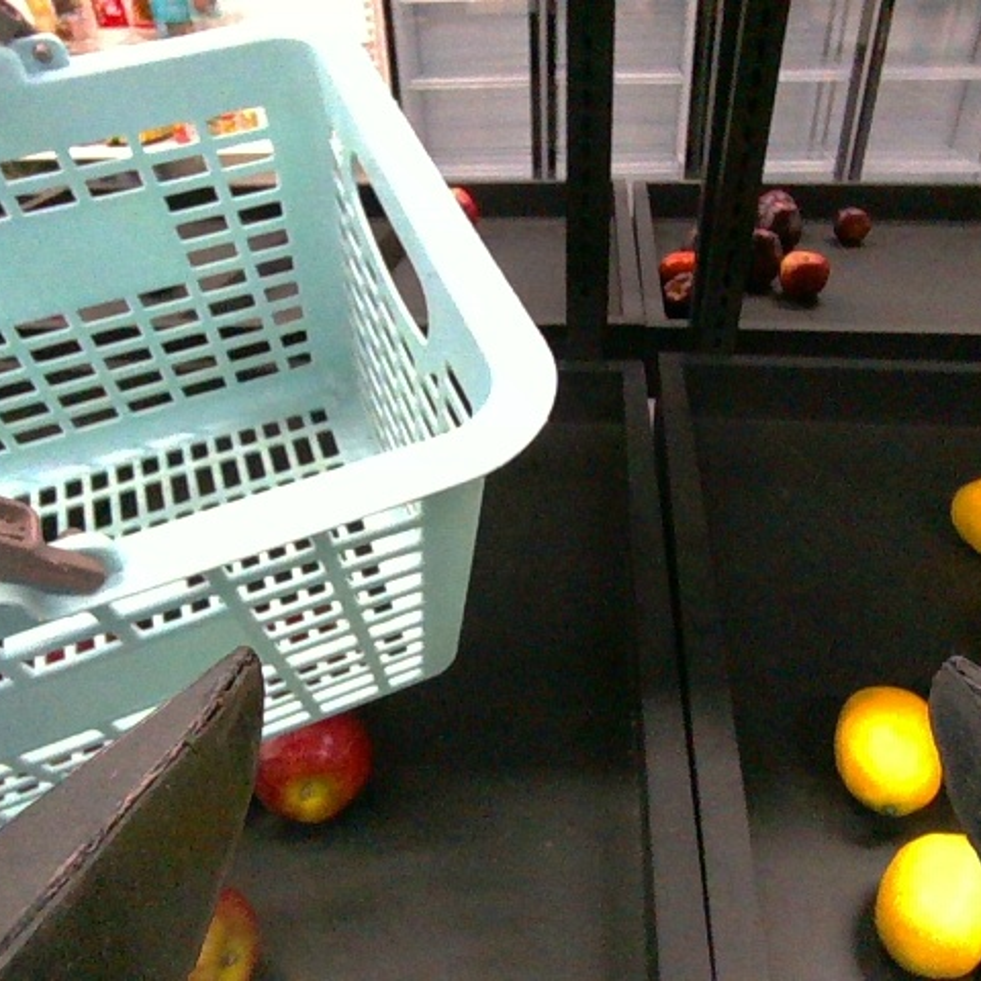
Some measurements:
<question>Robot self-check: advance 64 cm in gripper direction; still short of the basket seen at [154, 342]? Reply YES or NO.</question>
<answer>NO</answer>
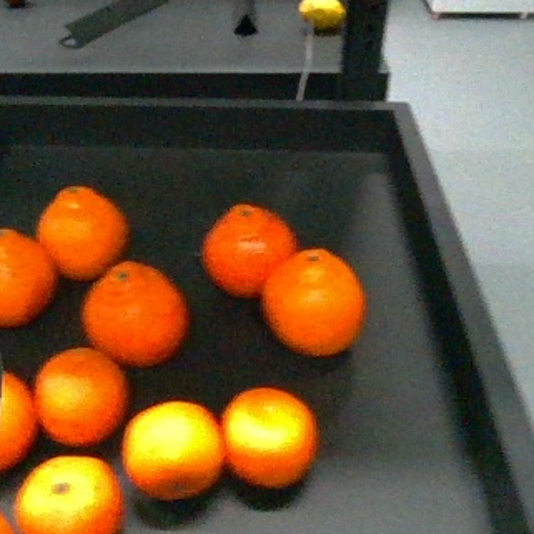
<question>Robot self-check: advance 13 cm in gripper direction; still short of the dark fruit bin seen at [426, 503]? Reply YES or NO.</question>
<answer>YES</answer>
